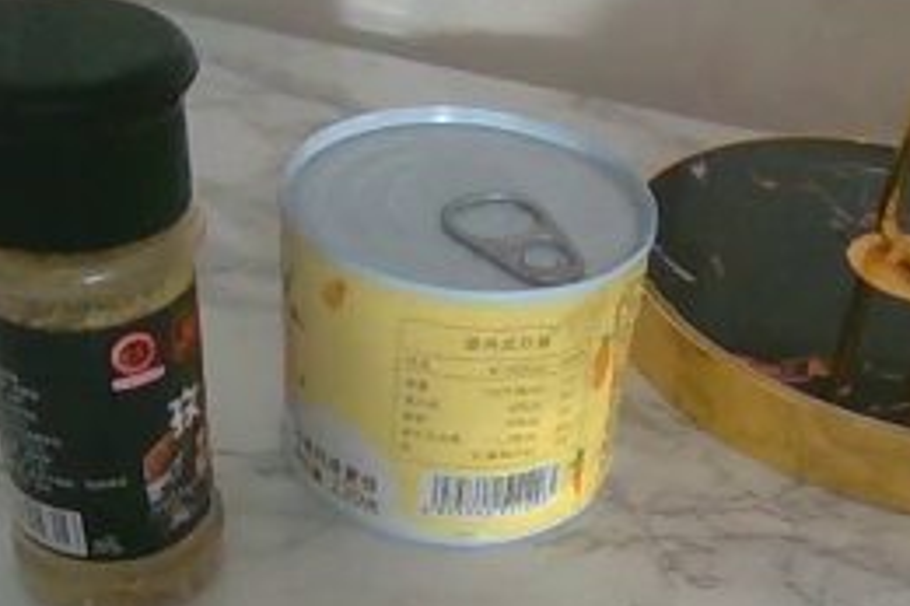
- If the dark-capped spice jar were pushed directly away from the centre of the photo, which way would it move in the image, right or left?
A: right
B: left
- B
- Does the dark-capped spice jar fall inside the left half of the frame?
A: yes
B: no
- A
